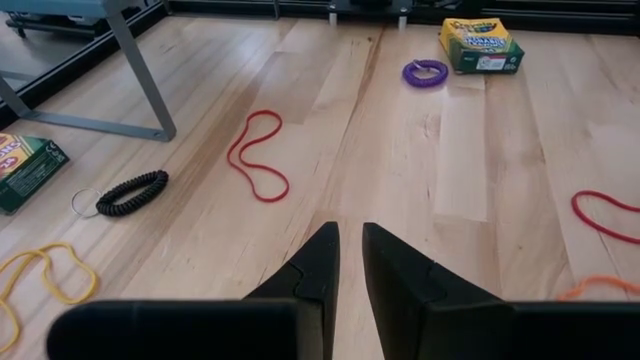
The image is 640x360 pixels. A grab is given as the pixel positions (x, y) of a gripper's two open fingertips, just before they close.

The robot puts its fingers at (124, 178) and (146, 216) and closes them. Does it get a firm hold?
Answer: Yes

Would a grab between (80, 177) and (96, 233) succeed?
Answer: No

